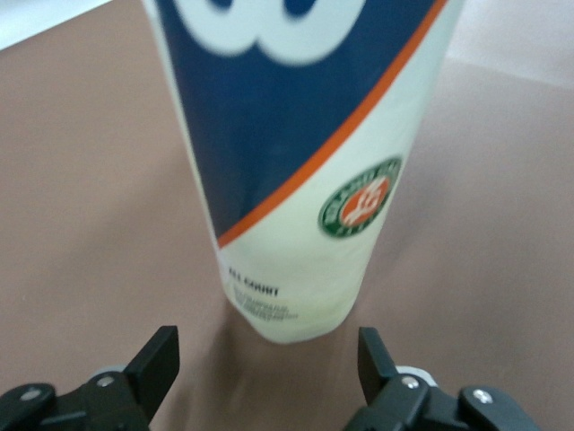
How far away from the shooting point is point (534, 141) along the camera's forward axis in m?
0.287

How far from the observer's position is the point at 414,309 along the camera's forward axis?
196 millimetres

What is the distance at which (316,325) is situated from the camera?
0.563 feet

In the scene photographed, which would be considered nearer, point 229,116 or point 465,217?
point 229,116

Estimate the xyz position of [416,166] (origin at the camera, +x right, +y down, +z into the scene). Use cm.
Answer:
(9.8, -4.1, 26.7)

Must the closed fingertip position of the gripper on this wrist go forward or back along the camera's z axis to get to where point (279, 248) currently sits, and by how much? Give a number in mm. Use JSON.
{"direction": "back", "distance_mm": 51}

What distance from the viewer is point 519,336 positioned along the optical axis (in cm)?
18.7

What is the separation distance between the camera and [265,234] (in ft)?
0.358

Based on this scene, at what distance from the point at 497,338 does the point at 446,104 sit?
21.6 cm

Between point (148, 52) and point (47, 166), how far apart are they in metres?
0.179

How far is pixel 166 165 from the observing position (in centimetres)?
26.6

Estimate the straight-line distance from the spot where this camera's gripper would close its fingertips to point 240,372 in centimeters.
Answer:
2.4

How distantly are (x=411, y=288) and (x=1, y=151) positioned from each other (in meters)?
0.324

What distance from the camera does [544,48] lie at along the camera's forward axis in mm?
383

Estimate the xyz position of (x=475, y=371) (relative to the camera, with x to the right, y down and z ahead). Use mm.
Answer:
(95, 78, 176)

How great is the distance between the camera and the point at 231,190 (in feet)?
0.327

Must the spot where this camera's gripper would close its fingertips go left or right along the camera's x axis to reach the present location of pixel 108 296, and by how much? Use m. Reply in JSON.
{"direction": "left", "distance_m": 0.094}

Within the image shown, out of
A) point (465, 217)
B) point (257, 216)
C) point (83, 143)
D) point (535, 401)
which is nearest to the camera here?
point (257, 216)

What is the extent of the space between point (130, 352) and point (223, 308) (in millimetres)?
52

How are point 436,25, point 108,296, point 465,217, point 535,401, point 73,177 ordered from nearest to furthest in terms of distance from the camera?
1. point 436,25
2. point 535,401
3. point 108,296
4. point 465,217
5. point 73,177

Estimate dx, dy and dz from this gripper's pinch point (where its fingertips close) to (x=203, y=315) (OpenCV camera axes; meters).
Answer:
(-0.038, -0.009, 0.029)

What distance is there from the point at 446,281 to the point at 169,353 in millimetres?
159

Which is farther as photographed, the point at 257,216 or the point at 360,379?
the point at 360,379

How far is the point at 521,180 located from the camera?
0.260 m

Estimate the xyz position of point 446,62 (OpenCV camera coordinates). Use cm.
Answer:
(16.5, -16.5, 36.3)

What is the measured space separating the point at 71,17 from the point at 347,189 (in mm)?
503
